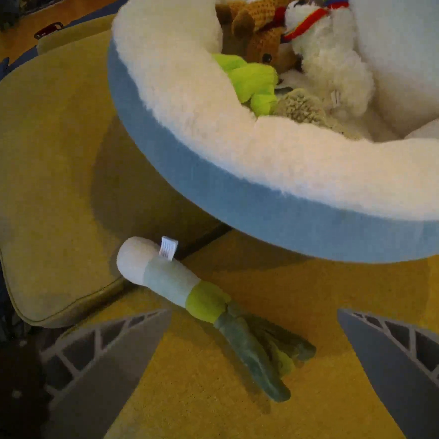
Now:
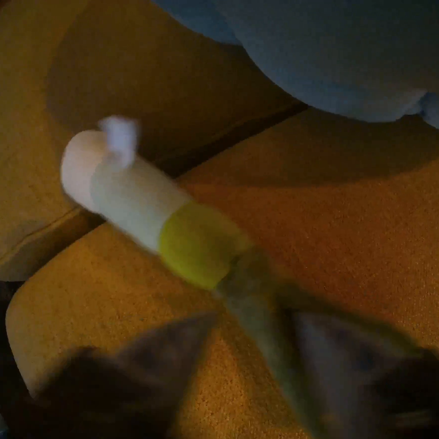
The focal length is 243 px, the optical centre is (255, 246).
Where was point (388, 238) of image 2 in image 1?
[299, 296]
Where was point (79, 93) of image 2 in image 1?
[116, 208]
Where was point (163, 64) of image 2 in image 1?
[170, 191]
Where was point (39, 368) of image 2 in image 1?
hidden
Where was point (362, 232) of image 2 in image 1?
[285, 294]
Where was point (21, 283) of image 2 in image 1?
[65, 328]
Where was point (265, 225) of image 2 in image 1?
[233, 292]
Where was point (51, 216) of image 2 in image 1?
[99, 286]
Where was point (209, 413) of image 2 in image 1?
[205, 397]
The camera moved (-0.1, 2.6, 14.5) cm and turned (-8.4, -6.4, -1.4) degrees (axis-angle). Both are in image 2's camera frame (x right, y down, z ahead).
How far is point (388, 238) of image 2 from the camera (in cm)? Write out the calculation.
Match in image 1: (299, 296)
Lens distortion: too large to triangulate
Estimated depth ≈ 16.1 cm
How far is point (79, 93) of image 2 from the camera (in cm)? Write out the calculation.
Match in image 1: (116, 208)
Lens distortion: too large to triangulate
Estimated depth ≈ 17.1 cm
